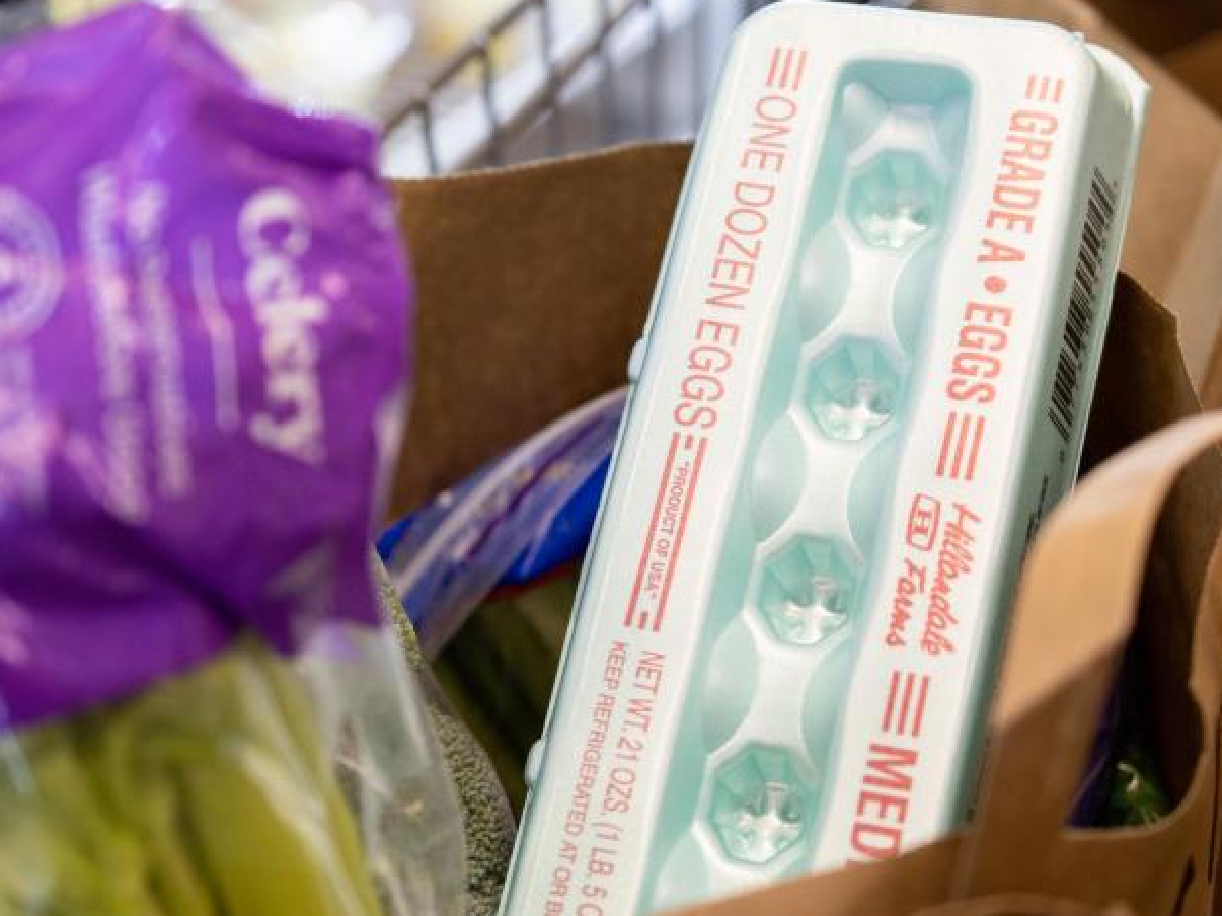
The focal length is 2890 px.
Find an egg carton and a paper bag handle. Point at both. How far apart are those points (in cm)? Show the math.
Egg carton: pixel (825, 456), depth ≈ 78.0 cm
Paper bag handle: pixel (1101, 625), depth ≈ 62.6 cm
Gap in the image plane ≈ 5.9 cm
Depth gap = 78.0 − 62.6 = 15.4 cm
Distance = √(gap in the image plane² + depth gap²) = √(5.9² + 15.4²) = 16.5 cm
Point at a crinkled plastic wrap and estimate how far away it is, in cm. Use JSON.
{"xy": [69, 517], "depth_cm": 58.9}
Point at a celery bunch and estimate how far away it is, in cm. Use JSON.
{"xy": [80, 821], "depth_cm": 63.1}
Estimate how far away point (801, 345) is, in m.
0.79
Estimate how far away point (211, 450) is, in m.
0.60
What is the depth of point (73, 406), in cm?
59.0
